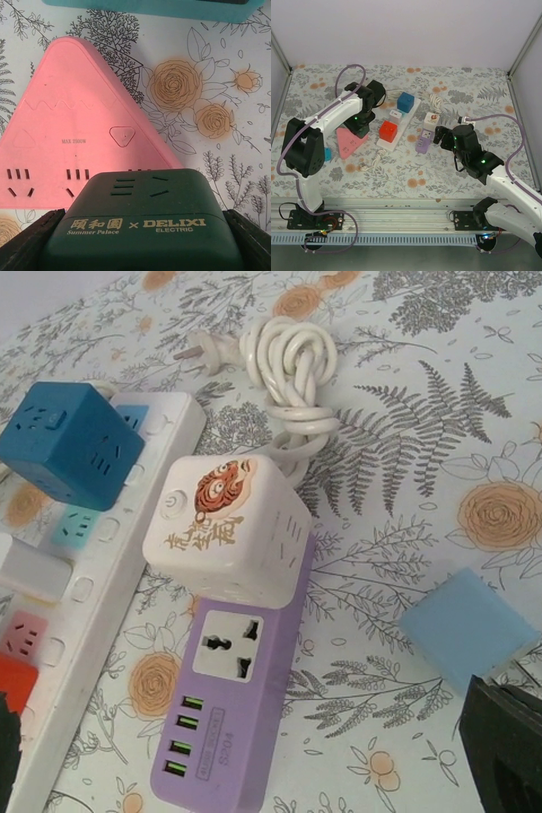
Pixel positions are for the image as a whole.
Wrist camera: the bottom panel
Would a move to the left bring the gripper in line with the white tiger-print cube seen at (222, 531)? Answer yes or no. yes
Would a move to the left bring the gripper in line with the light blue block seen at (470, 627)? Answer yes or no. no
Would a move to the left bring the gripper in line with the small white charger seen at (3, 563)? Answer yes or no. yes
